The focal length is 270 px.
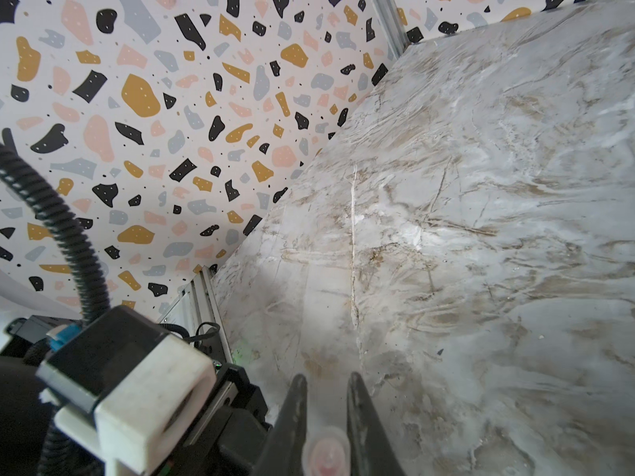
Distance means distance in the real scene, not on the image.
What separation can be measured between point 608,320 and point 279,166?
60.8 centimetres

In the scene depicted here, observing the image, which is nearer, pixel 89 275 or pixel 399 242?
pixel 89 275

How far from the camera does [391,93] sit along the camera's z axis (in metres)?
0.567

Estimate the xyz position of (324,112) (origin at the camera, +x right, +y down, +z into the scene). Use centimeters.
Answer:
(1.9, -29.6, 67.0)

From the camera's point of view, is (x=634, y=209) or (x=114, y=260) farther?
(x=114, y=260)

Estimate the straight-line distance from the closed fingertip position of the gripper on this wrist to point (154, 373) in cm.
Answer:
5.9

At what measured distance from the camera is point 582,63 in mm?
315

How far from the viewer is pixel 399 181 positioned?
40.0 cm

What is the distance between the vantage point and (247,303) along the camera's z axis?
1.534 ft

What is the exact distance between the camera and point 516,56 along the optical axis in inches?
15.40

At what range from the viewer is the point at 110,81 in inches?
18.99

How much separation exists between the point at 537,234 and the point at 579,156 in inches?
3.70

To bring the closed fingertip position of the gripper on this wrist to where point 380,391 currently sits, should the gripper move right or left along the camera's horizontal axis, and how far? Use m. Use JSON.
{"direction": "right", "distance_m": 0.059}

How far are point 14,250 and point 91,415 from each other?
62.1 centimetres

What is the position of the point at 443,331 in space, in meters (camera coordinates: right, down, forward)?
(0.120, 0.083, 0.249)

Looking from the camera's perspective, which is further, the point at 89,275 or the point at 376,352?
the point at 376,352

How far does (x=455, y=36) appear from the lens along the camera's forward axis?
0.534m

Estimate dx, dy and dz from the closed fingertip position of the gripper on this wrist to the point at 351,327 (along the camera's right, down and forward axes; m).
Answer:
(0.038, 0.049, 0.219)

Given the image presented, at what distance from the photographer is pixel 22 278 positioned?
20.26 inches

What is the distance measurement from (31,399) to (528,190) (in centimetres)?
41.0

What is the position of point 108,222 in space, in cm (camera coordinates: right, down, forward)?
(-41.4, -2.9, 54.7)

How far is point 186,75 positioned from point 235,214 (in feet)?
0.913

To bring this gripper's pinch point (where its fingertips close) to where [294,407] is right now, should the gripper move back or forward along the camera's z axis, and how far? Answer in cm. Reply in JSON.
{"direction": "back", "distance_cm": 1.9}

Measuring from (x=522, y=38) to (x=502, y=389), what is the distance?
489mm

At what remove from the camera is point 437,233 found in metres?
0.310

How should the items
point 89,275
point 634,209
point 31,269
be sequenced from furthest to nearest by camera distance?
1. point 31,269
2. point 634,209
3. point 89,275

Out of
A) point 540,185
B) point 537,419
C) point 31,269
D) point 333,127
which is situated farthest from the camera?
point 333,127
